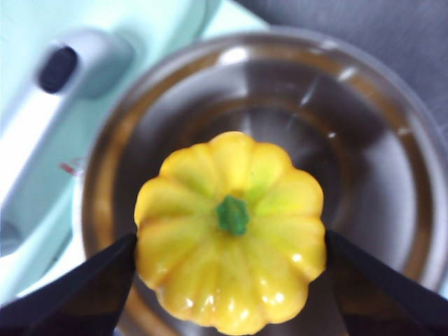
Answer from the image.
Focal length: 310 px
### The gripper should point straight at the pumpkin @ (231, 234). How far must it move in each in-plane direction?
0 mm to the left / 14 mm up

